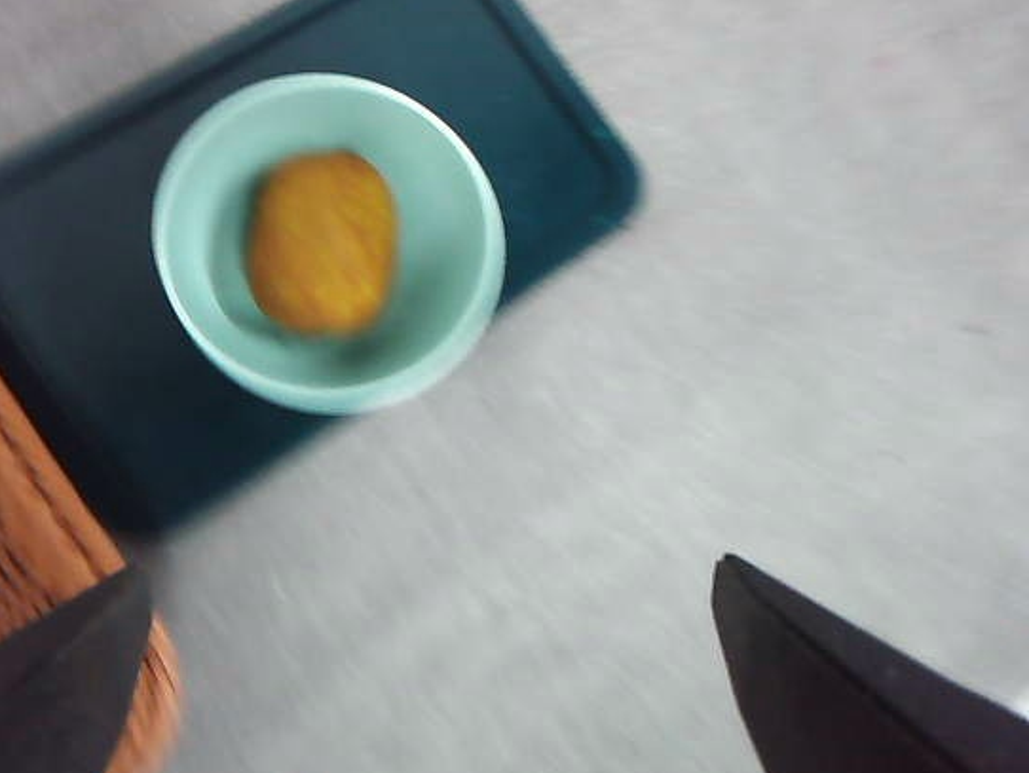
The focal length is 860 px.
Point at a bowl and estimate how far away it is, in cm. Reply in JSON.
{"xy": [441, 308], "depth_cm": 32.9}
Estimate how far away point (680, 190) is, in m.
0.394
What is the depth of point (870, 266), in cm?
39.5
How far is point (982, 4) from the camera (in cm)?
43.5
